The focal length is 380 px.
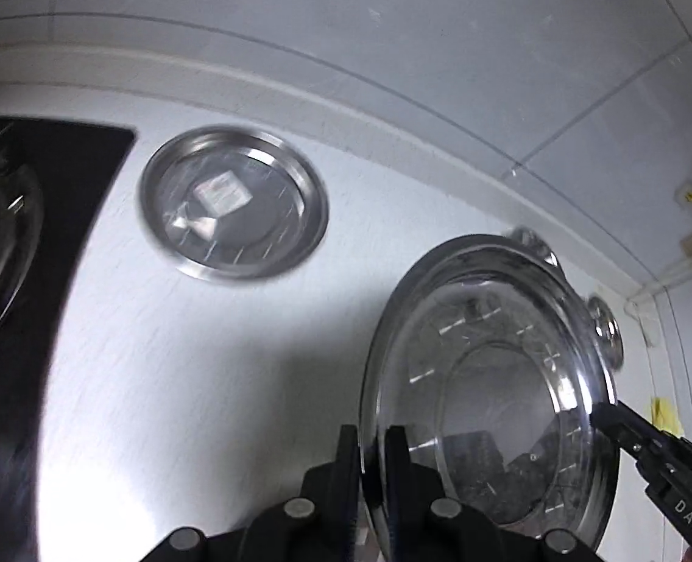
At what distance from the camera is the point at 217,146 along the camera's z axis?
33.5cm

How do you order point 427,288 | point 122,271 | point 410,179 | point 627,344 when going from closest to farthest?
point 427,288 → point 122,271 → point 410,179 → point 627,344

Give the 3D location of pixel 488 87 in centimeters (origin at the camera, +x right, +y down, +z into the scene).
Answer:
(14.5, -21.3, 34.3)

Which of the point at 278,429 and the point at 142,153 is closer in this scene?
the point at 278,429

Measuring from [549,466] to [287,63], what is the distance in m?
0.40

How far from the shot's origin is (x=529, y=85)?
32.9 cm

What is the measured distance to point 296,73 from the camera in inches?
13.55

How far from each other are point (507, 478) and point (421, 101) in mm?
366

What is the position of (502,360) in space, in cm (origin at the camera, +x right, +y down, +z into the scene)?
(7.5, 3.7, 16.5)

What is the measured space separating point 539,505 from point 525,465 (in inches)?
1.07

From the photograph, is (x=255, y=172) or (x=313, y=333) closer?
(x=313, y=333)

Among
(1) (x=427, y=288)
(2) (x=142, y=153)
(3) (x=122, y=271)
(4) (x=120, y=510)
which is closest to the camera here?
(1) (x=427, y=288)

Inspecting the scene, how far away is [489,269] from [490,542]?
13.2cm

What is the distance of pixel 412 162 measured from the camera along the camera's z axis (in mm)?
432

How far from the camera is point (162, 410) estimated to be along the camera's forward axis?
0.740ft

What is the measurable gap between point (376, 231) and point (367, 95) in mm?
151

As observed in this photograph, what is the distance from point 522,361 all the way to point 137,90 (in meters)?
0.43

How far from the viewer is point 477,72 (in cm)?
32.9

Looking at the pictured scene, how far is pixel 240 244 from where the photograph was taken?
12.17 inches

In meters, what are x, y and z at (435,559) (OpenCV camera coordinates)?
(0.017, 0.054, 0.057)

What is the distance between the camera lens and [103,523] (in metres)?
0.17

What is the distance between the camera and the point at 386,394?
128mm

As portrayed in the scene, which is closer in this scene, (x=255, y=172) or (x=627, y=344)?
(x=255, y=172)
